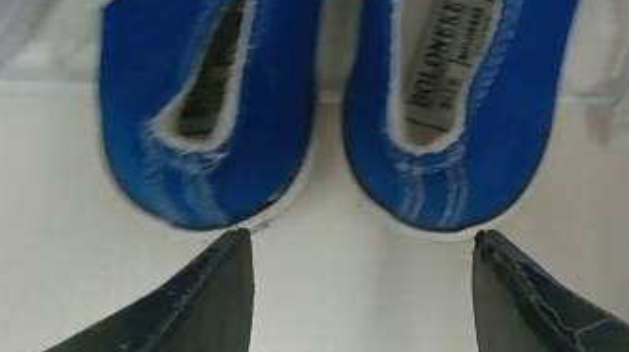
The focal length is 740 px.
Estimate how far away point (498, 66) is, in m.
0.207
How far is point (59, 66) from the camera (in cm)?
26.0
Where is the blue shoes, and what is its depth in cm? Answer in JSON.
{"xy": [456, 155], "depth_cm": 19.6}
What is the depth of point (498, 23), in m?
0.208
